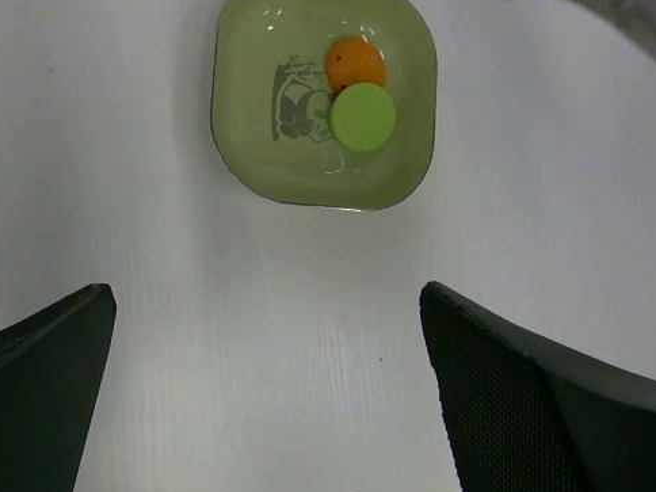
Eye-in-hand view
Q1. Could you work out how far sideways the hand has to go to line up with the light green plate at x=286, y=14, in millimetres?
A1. Probably 14 mm right.

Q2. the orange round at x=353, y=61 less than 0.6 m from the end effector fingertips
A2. Yes.

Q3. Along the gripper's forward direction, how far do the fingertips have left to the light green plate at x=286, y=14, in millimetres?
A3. Something like 236 mm.

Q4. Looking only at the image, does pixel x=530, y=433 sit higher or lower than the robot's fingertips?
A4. Pixel x=530, y=433 is lower in the image.

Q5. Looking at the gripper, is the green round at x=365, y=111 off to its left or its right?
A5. I'm going with right.

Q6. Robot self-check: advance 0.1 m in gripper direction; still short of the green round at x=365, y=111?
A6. Yes.

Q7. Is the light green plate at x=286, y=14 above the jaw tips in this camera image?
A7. Yes.

